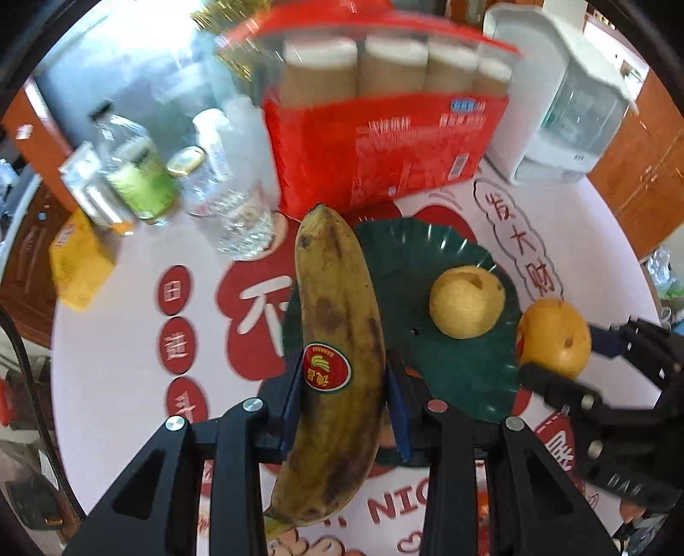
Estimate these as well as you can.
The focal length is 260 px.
(1) In terms of depth, which comes first from the camera: the orange at pixel (552, 338) or the red drink carton pack at pixel (376, 141)?
Solution: The orange
(2) distance from camera to the yellow pear at pixel (466, 300) in cm?
Solution: Around 19.2 cm
(3) how far the yellow pear at pixel (466, 300) from the orange at pixel (552, 338)
In cm, please.
Solution: Around 9.2 cm
(4) Using depth, how far is the spotted brown-yellow banana at pixel (338, 342) from the dark green plate at pixel (411, 265) in cm?
Solution: Around 18.5 cm
(5) Distance of the dark green plate at pixel (411, 265) from the lens in cm?
Solution: Around 26.1 cm
